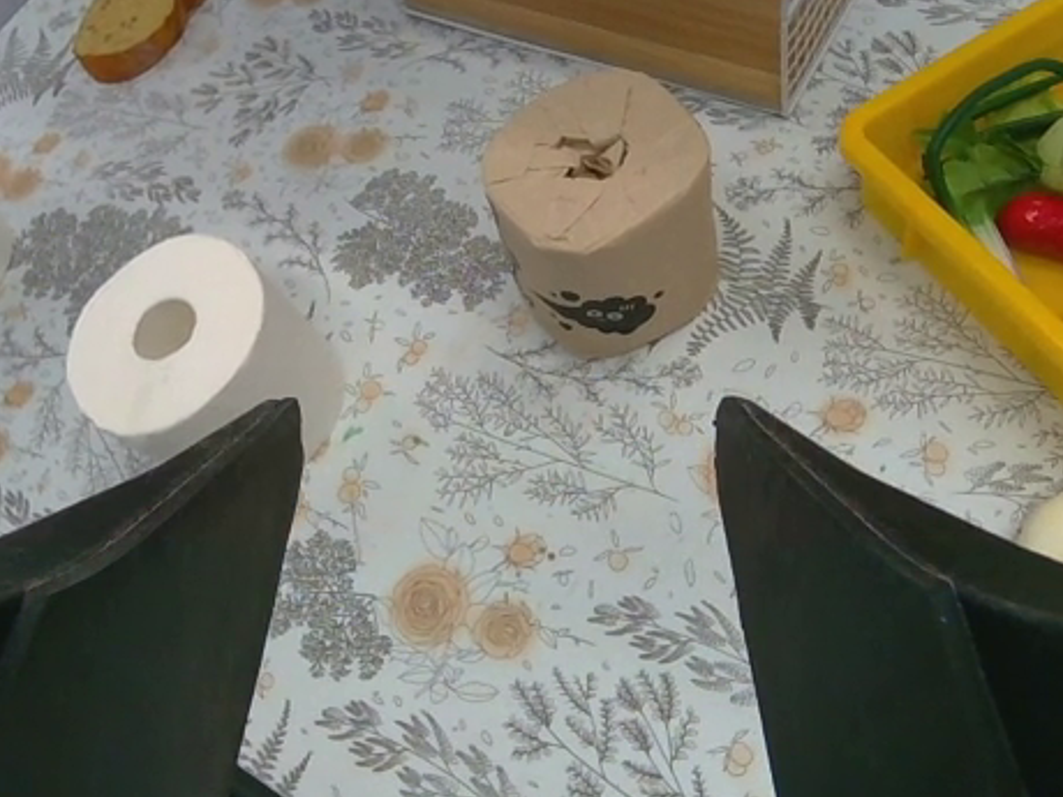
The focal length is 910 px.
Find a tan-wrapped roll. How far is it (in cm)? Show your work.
Position in the image: (597, 176)
Endpoints: (568, 82), (654, 338)
Span in pixels = sqrt((654 - 568)^2 + (338 - 82)^2) = 270 px
Physical span ≈ 13.9 cm
Distance from the camera = focal length * physical span / span in pixels = 910 * 13.9 / 270 = 46.8 cm
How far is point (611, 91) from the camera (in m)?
0.443
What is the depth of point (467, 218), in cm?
56.4
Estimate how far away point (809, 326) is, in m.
0.476
